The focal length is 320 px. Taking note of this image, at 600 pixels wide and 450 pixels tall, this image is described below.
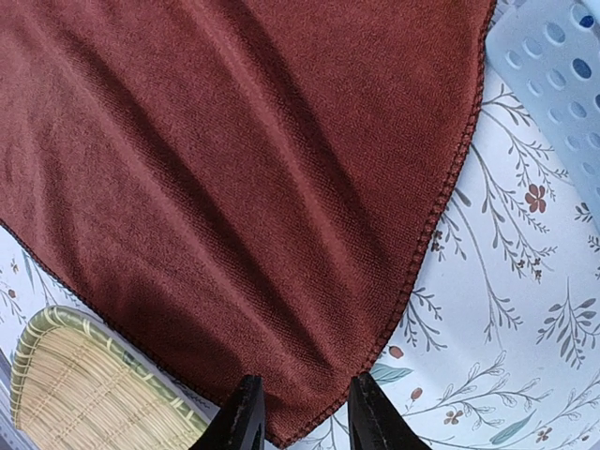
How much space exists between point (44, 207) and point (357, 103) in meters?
0.189

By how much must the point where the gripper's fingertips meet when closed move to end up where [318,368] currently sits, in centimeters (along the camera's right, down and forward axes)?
(0.7, 1.8, 5.0)

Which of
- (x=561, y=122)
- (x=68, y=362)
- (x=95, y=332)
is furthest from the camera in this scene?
(x=68, y=362)

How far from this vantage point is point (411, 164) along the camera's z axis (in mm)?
130

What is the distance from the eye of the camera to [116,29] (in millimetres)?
135

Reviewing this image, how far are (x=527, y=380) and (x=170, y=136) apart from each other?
23.4 centimetres

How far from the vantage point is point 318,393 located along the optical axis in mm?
145

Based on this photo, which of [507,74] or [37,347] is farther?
[37,347]

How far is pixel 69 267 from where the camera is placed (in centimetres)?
15.5

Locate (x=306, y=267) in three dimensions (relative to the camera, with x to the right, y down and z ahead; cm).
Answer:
(0.2, 2.0, 13.9)

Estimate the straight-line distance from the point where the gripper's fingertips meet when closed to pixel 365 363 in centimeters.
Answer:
5.6

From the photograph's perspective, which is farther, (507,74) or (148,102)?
(148,102)

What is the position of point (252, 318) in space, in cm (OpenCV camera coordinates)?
(-2.3, 4.5, 14.5)

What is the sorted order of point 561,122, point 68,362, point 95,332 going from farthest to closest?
point 68,362 > point 95,332 > point 561,122

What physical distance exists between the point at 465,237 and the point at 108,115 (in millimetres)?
186

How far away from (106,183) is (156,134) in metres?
0.041

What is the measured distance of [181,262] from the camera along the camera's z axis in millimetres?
147

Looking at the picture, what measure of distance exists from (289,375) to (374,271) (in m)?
0.068

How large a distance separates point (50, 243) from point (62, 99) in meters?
0.088

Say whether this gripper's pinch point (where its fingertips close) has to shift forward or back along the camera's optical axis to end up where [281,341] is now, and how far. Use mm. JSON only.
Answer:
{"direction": "forward", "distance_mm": 50}

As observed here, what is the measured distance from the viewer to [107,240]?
150 millimetres

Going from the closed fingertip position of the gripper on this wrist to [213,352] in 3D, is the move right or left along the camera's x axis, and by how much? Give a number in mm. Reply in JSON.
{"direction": "left", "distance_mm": 46}

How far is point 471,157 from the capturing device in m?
0.129

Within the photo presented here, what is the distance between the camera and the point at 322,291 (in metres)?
0.140

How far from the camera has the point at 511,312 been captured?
5.30 inches

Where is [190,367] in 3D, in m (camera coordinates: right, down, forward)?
(-0.059, 0.078, 0.152)

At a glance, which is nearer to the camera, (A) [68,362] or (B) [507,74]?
(B) [507,74]
